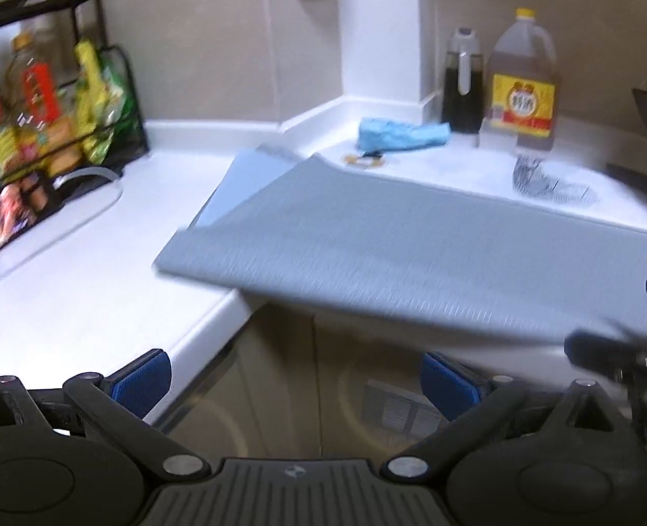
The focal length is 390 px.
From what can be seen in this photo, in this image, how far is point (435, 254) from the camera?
32.2 cm

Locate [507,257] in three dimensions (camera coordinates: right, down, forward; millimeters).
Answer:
(164, -5, 315)

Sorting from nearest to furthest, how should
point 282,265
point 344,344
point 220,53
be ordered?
point 282,265
point 344,344
point 220,53

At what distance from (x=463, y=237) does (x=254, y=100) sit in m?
0.361

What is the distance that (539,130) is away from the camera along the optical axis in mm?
577

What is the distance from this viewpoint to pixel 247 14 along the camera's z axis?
17.39 inches

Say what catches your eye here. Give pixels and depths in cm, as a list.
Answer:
- crumpled light-blue wad [403, 134]: 54.3 cm
- small brown wrapper scrap [364, 159]: 53.6 cm
- yellow-capped jug [524, 81]: 54.4 cm
- grey mat [411, 246]: 33.5 cm
- dark bottle [462, 81]: 59.2 cm

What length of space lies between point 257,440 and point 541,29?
2.508 feet

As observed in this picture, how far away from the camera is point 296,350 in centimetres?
42.2

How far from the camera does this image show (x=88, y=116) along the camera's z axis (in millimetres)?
533

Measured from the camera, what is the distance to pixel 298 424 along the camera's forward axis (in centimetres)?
51.4

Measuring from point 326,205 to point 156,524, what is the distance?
38.0 cm

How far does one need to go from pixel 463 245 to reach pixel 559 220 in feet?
0.489

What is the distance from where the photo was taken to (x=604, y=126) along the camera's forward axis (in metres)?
0.577

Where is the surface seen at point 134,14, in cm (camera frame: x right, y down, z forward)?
(-31.9, -43.0, 50.1)

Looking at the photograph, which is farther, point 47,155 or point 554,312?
point 47,155

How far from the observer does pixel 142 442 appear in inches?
2.53

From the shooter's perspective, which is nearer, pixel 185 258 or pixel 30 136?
pixel 185 258
